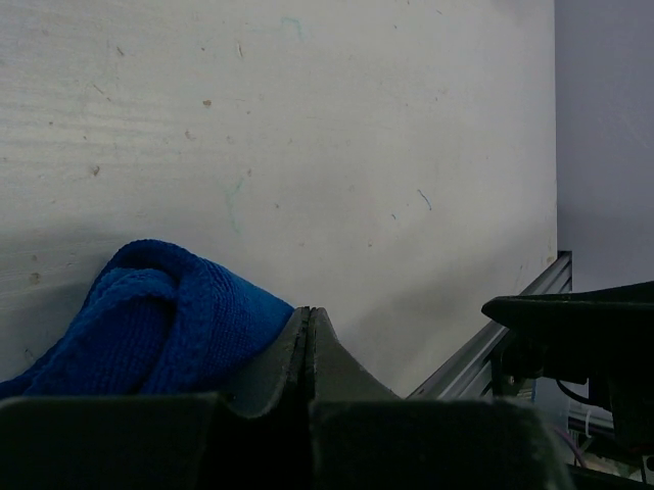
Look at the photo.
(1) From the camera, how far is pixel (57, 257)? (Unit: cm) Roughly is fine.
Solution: 12
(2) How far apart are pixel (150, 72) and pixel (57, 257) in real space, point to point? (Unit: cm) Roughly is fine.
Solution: 7
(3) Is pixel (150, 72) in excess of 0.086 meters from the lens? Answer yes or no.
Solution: Yes
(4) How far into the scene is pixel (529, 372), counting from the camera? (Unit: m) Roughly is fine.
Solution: 0.45
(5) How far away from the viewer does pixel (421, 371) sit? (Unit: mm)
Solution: 293
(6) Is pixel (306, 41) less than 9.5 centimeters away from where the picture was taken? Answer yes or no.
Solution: No
